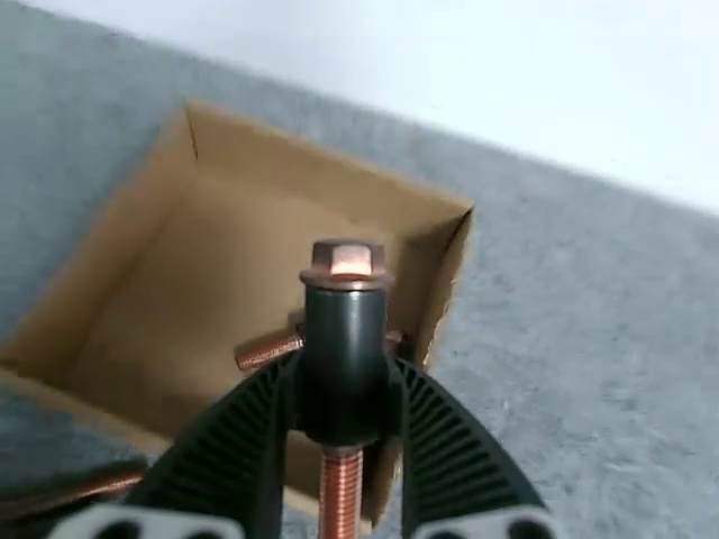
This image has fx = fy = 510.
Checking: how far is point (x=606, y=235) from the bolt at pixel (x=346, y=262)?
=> 255 mm.
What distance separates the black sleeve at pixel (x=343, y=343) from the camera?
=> 107 mm.
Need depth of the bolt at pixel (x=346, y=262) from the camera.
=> 106 mm.
